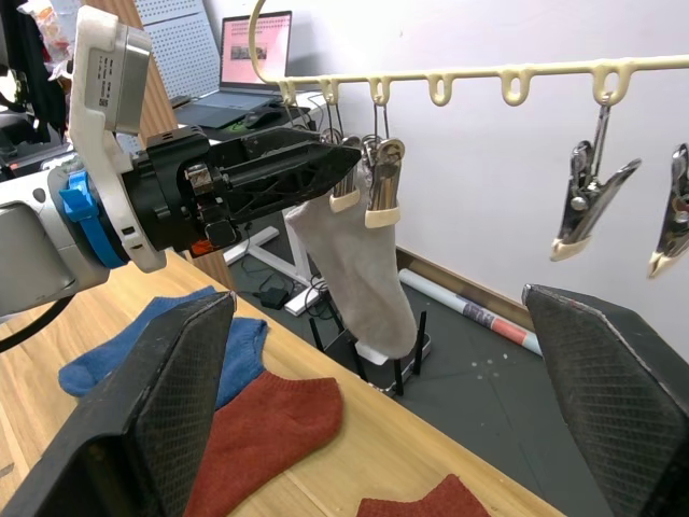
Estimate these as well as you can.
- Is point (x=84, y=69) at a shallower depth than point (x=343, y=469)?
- Yes.
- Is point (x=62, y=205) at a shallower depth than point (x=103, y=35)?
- No.
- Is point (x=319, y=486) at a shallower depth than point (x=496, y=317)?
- Yes.
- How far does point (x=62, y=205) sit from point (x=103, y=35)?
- Around 8 centimeters, point to point.
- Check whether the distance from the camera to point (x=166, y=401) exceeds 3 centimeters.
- Yes.
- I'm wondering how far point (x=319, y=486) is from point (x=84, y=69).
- Straight line: 32 centimeters.
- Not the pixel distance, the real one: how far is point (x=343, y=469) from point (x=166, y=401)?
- Straight line: 31 centimeters.
